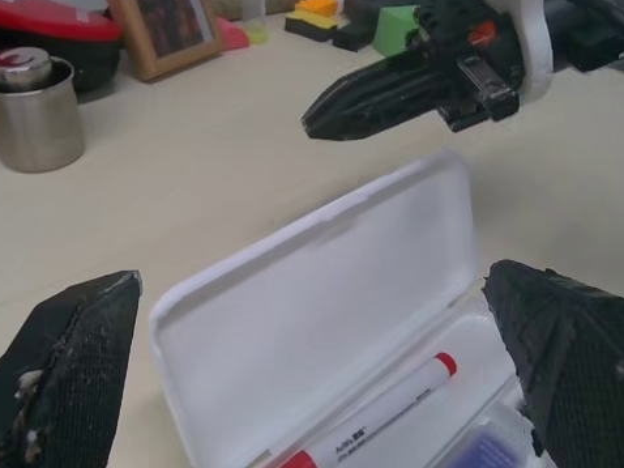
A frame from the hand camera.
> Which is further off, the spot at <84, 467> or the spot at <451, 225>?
The spot at <451, 225>
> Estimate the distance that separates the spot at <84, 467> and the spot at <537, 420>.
Roughly 7.3 cm
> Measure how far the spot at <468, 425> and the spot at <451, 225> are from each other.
Roughly 11.1 cm
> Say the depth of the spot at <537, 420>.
Roughly 8.9 cm
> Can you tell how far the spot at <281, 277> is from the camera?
Roughly 23.2 cm
